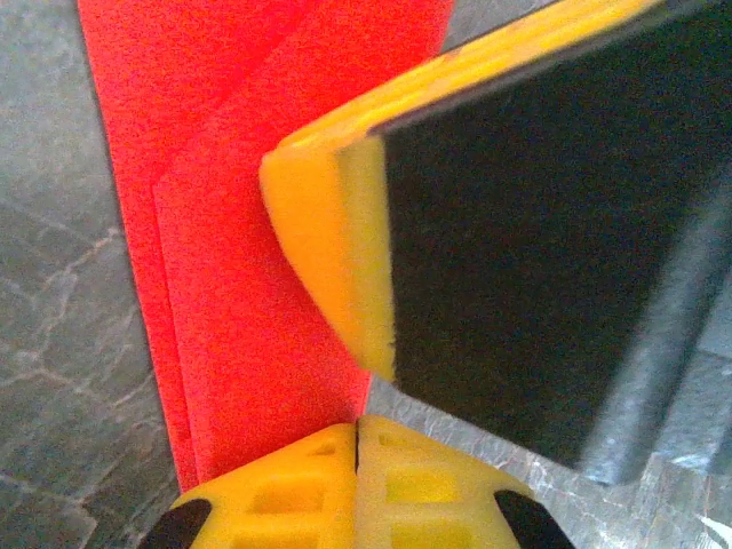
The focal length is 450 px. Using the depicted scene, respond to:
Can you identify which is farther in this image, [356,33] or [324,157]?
[356,33]

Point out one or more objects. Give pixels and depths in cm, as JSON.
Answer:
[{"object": "red sheet", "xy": [229, 252], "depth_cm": 7.8}]

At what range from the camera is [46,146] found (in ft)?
0.211

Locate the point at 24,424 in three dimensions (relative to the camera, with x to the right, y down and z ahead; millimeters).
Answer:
(-48, 21, 64)

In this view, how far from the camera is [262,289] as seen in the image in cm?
8.1

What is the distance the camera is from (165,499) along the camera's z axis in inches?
2.98

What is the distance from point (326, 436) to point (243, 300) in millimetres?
29

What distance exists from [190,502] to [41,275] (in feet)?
0.127

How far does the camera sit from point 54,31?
0.064 meters

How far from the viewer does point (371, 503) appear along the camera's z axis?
60mm

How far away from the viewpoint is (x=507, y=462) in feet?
0.427

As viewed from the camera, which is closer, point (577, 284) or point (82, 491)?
point (577, 284)

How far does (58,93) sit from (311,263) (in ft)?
0.146

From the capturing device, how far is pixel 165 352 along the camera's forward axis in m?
0.074

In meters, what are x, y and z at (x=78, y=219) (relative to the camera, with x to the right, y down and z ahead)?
(-0.042, -0.008, 0.067)

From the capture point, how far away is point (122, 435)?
0.071 meters

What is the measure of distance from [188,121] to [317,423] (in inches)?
2.36
